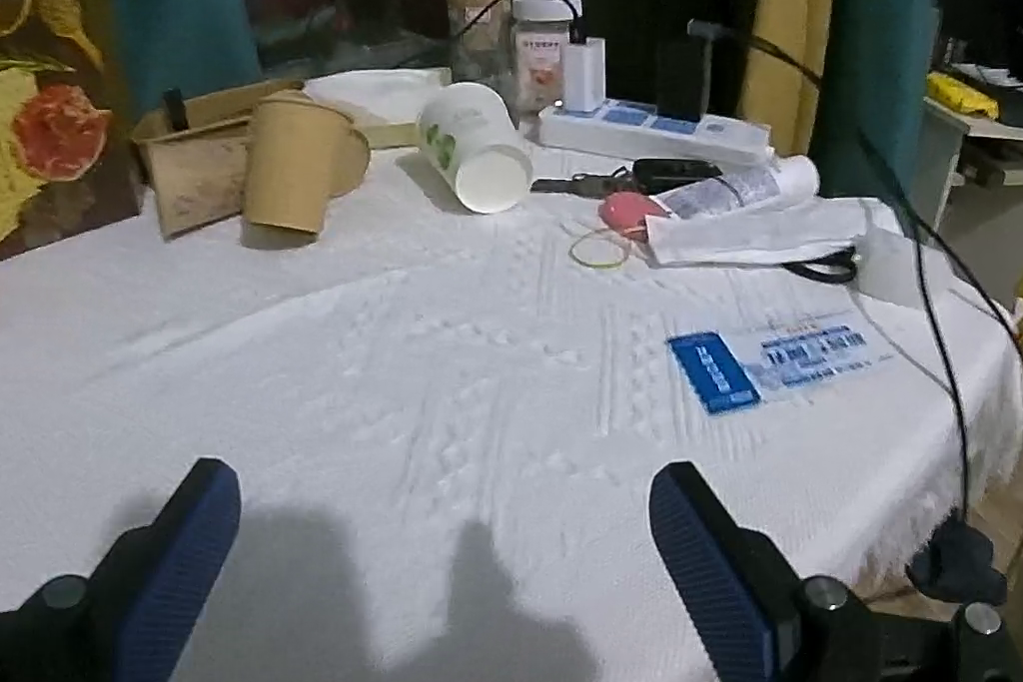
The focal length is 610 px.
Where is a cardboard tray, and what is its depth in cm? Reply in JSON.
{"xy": [193, 161], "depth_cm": 40.8}
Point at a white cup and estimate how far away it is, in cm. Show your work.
Location: (473, 146)
Opposite edges: (434, 168), (514, 129)
Span in pixels = √((514 − 434)² + (168 − 129)²) = 89 px
True span ≈ 6.0 cm
Depth = focal length × true span / span in pixels = 610 × 6.0 / 89 = 41.1 cm
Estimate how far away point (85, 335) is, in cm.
33.7
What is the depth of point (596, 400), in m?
0.26
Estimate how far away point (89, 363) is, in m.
0.31
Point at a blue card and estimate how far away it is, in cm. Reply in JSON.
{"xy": [772, 360], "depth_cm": 26.8}
